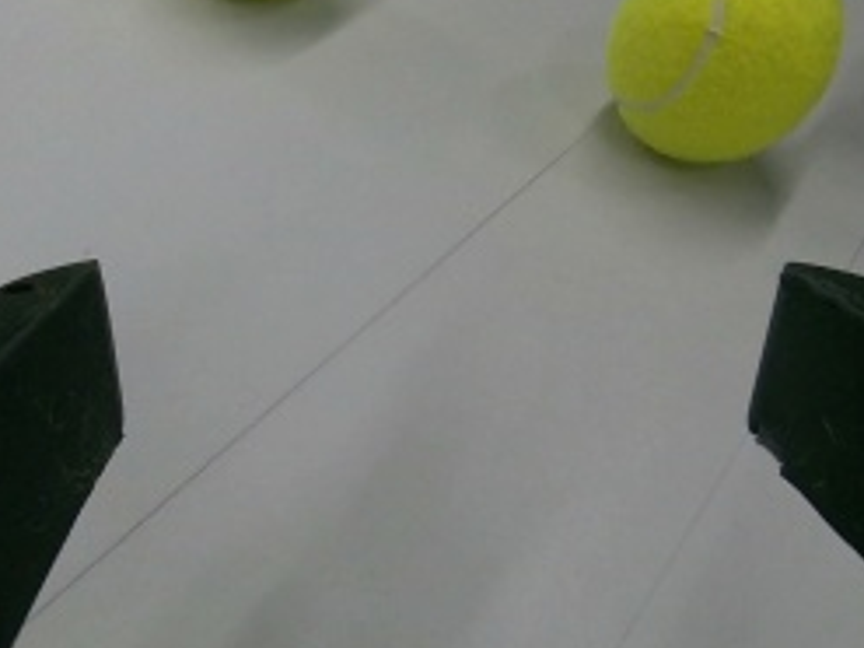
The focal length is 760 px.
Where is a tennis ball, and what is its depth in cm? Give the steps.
Location: (725, 33)
Opposite edges: (610, 56), (837, 56)
Size in the image = 837 - 610 = 227 px
Real size ≈ 6.2 cm
Distance from the camera = focal length × real size / size in the image = 760 × 6.2 / 227 = 20.8 cm
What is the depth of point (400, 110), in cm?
25.0
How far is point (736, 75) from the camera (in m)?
0.21
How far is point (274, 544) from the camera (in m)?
0.16
